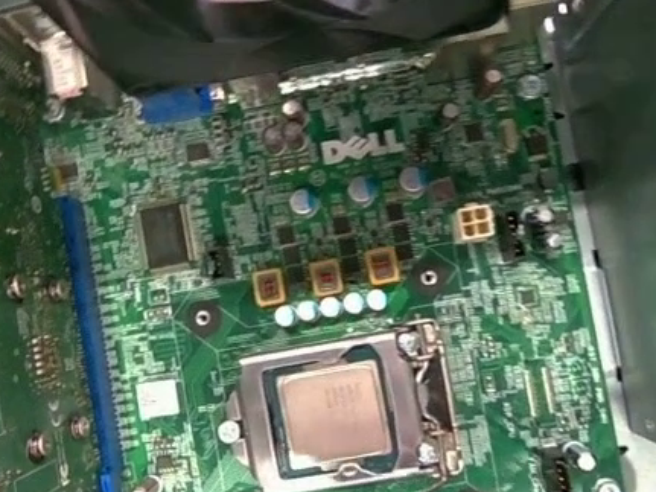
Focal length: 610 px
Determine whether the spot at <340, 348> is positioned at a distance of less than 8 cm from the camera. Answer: No
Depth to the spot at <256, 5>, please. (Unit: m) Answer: The depth is 0.148 m.
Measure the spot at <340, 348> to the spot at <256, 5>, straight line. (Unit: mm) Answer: roughly 102 mm
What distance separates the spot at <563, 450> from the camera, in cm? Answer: It's roughly 19.0 cm from the lens.
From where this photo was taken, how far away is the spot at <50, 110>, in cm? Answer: Its depth is about 20.3 cm.
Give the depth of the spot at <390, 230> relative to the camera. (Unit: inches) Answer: It's about 7.8 in away.
